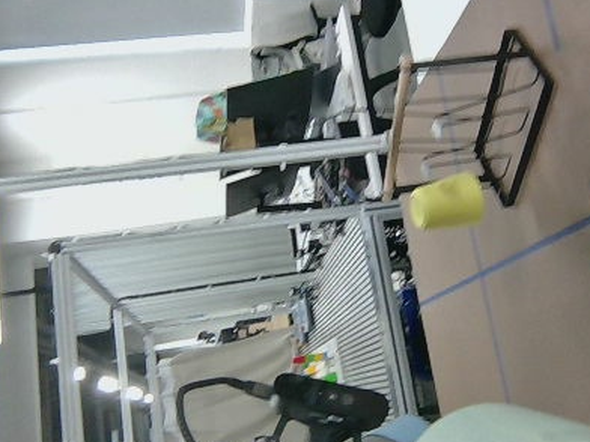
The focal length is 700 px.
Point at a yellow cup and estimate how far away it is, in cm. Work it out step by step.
Position in the image: (453, 200)
Opposite edges: (409, 206), (482, 196)
Span in the image = sqrt((482 - 409)^2 + (206 - 196)^2) = 74 px
True span ≈ 10.1 cm
Distance = focal length * true span / span in the image = 700 * 10.1 / 74 = 95.5 cm
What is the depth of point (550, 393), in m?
0.995
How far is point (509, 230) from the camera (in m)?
1.057
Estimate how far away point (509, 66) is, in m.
0.983
